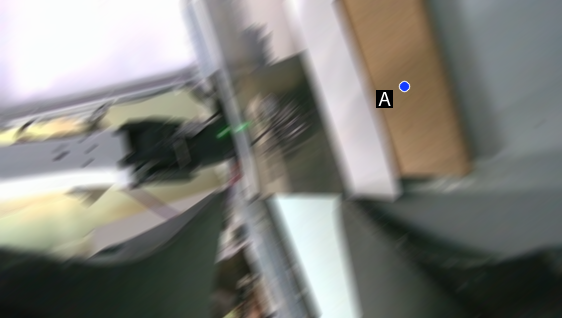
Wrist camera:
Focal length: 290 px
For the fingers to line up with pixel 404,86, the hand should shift 3.6 cm to the right.
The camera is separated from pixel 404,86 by 8.3 cm.
